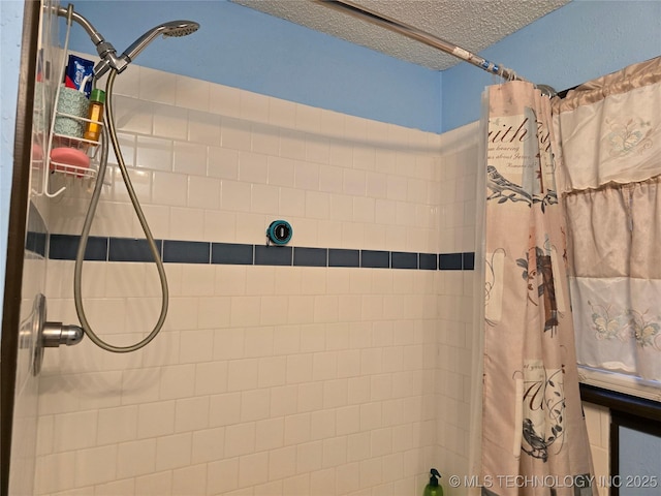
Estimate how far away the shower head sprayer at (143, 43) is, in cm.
106.1
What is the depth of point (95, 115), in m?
1.010
